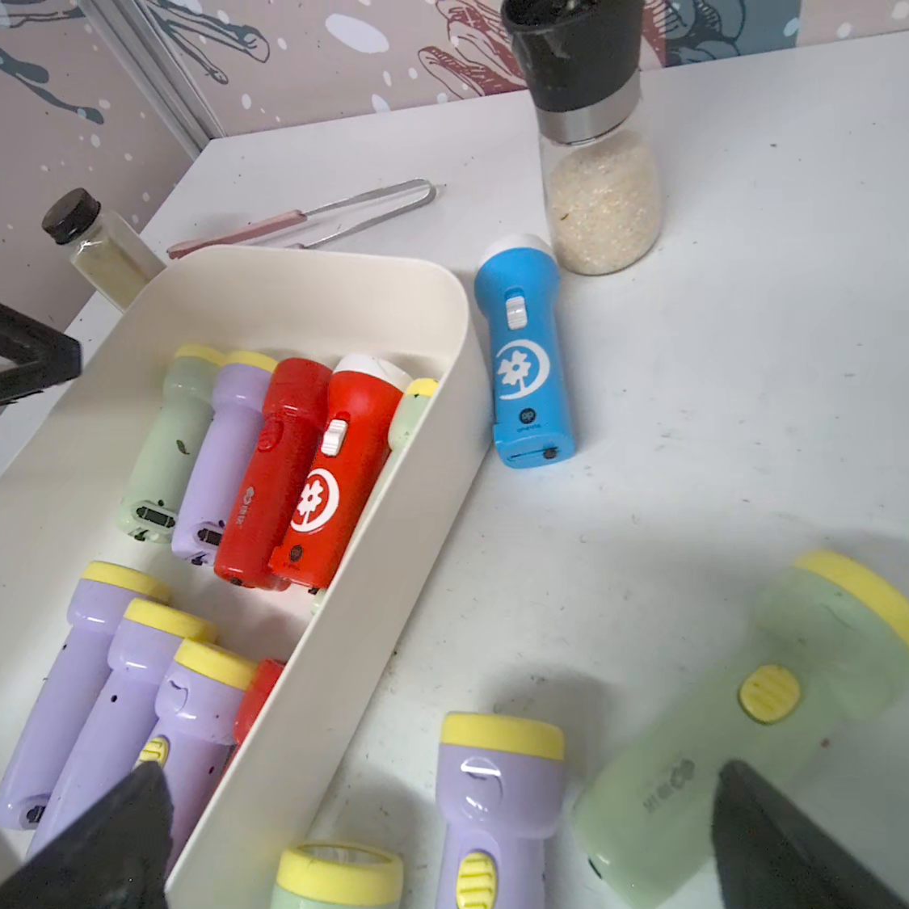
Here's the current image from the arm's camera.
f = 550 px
Q: I'm trying to aim at the blue flashlight @ (523, 370) — tell me the sideways and up/down shift. (Unit: cm)
A: 3.8 centimetres to the right / 1.3 centimetres up
Q: Lateral shift needed to align the end effector with the blurred pale green flashlight @ (754, 721), in cm?
A: 9.3 centimetres to the right
Q: how far till the fingertips are even with the blue flashlight @ (523, 370)
(Unit: cm)
A: 20.0 centimetres
Q: Report the horizontal and vertical correction that brings the gripper in line with the loose lilac flashlight @ (497, 806). (Unit: cm)
A: 1.7 centimetres to the right / 7.9 centimetres down
